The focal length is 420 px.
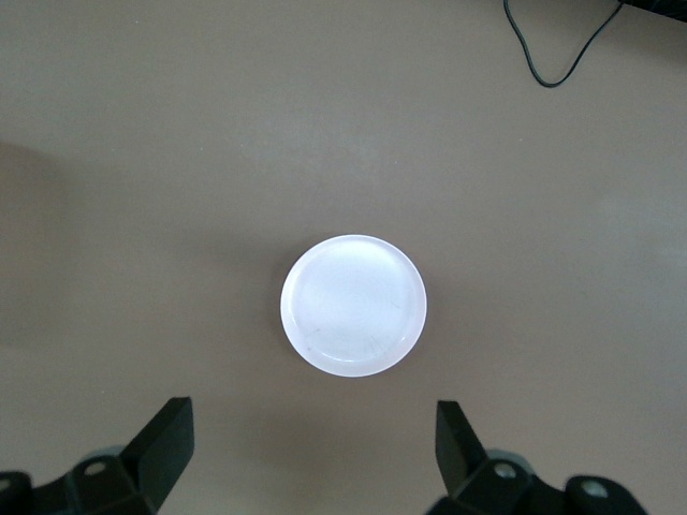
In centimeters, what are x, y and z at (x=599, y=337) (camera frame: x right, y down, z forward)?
(34.5, 10.7, 56.1)

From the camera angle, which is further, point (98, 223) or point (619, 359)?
point (619, 359)

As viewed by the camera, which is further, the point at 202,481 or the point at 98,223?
the point at 202,481

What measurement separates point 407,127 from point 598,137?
246 mm

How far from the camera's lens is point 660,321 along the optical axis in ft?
1.838

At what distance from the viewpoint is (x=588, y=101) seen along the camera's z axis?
52.0cm

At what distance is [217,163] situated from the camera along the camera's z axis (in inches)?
20.39

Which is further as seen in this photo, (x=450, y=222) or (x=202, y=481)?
(x=202, y=481)

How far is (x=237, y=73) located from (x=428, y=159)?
25.8 centimetres

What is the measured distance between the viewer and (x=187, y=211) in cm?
52.4

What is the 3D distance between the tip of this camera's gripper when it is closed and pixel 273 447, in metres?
0.460

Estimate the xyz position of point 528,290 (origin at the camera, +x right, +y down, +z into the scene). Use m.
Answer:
(0.242, 0.041, 0.549)

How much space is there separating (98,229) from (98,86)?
17.5 cm

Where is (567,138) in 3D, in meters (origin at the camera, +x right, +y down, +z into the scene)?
(0.282, -0.153, 0.525)

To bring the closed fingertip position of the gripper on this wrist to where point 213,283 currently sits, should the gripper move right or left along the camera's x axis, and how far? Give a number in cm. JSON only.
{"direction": "left", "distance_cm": 16.1}

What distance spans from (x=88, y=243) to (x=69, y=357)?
157mm

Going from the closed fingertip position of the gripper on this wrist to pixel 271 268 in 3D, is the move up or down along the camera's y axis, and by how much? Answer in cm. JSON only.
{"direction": "up", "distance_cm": 4.7}

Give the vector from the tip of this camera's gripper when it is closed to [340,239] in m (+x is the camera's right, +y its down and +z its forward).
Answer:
(0.004, -0.084, 0.356)

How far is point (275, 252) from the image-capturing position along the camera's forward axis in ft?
1.752

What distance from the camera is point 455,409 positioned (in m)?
0.137

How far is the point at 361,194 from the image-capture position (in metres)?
0.527

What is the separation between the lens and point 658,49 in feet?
1.685

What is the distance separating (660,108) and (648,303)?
0.830 feet

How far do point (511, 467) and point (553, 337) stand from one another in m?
0.516

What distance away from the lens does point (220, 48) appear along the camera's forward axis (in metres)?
0.500
